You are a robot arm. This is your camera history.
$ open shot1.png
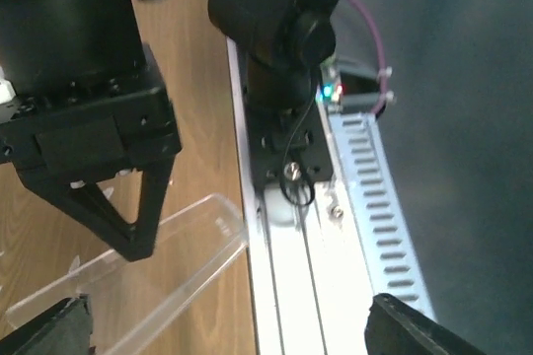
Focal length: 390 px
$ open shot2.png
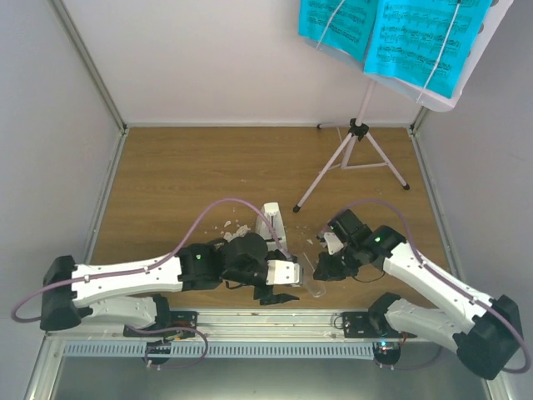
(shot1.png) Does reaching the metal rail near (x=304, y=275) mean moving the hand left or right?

Right.

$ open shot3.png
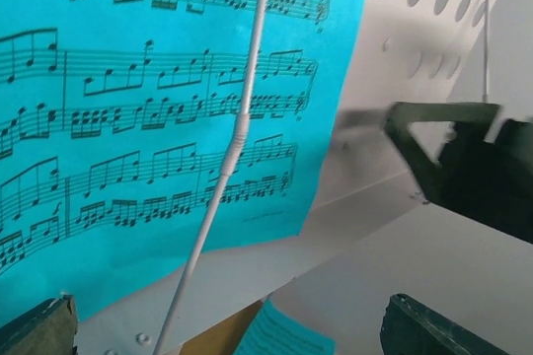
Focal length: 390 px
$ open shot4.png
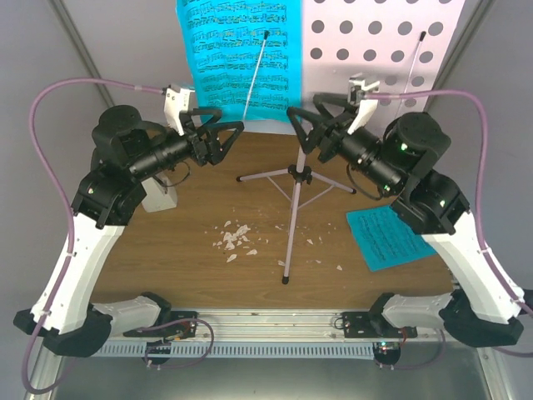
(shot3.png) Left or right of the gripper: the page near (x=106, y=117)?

Left.

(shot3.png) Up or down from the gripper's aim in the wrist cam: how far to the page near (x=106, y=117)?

Up: 37 millimeters.

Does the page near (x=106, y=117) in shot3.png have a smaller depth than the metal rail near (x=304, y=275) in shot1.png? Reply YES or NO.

YES.

